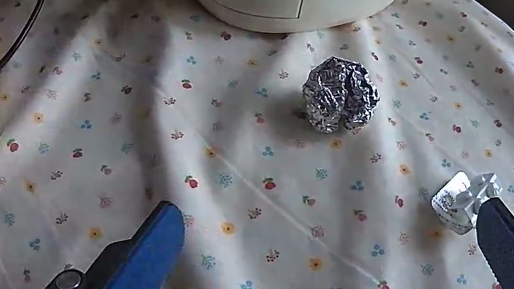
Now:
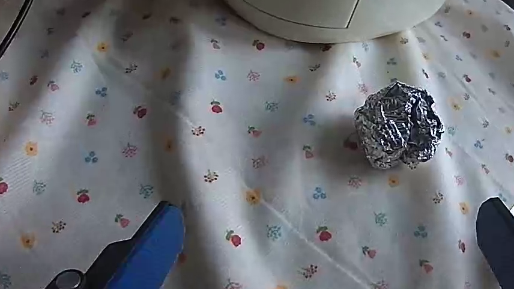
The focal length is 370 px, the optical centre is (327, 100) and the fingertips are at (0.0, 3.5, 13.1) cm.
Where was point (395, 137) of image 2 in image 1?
[330, 102]
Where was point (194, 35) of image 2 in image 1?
[171, 29]
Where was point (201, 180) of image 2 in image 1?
[169, 137]
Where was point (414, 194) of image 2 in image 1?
[354, 155]
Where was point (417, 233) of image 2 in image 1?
[354, 187]
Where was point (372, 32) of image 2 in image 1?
[326, 22]
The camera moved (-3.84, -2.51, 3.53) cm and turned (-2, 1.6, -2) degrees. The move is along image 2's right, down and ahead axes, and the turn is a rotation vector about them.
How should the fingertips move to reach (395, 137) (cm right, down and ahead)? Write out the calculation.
Same point in image 1: (330, 102)
Lens distortion: small
With the camera's turn undone = (330, 102) rotated by (2, -1.6, 2) degrees = (320, 89)
Disparity in x = 320 - 395 = -75 px
Pixels from centre = 320 - 327 = -7 px
Depth = (focal length * move right - pixels from centre * move ahead) / disparity = (370 * (-3.84) - (-7) * 3.53) / (-75) = (-1420.8 - (-24.71)) / (-75) = -1396.09 / (-75) = 18.6 cm
Right of the camera = (x - centre x) * depth / focal length = (395 - 327) * 18.6 / 370 = 3.4 cm
Down from the camera = (y - centre y) * depth / focal length = (137 - 100) * 18.6 / 370 = 1.9 cm
From the fingertips = (right, down, depth) - fingertips = (3.4, 1.9, 18.6) - (0.0, 3.5, 13.1) = (3.4, -1.6, 5.5) cm
Between the fingers? no
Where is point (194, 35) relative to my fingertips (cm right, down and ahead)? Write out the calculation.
Same point in image 1: (171, 29)
Lens distortion: too large to triangulate
Depth by eye ~ 20.7 cm
Right of the camera ~ -7.9 cm
Down from the camera ~ -3.8 cm
From the fingertips = (right, down, depth) - fingertips = (-7.9, -3.8, 20.7) - (0.0, 3.5, 13.1) = (-7.9, -7.3, 7.6) cm
Between the fingers? no
